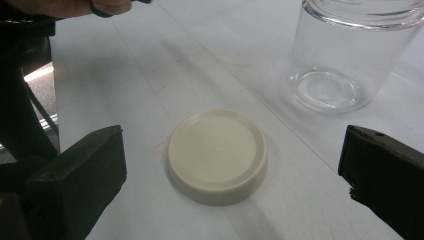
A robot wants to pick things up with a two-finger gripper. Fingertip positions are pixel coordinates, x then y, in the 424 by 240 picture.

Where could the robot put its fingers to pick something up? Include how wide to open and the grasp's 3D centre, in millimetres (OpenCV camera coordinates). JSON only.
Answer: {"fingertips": [[165, 161], [270, 150]], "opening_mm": 90, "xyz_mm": [5, 31, 186]}

